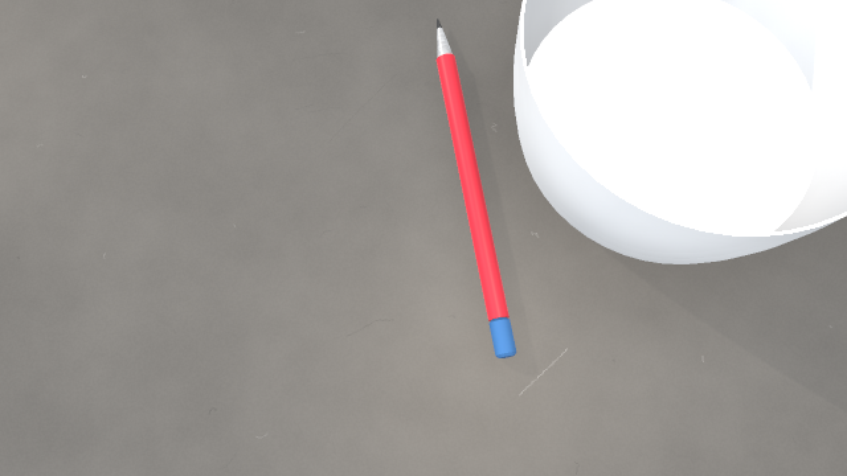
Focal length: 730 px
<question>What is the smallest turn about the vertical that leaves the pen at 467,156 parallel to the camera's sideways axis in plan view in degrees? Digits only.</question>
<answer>80</answer>
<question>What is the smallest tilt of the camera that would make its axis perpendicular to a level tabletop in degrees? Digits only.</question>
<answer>16</answer>
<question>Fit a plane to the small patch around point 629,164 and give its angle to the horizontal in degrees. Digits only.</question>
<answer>0</answer>
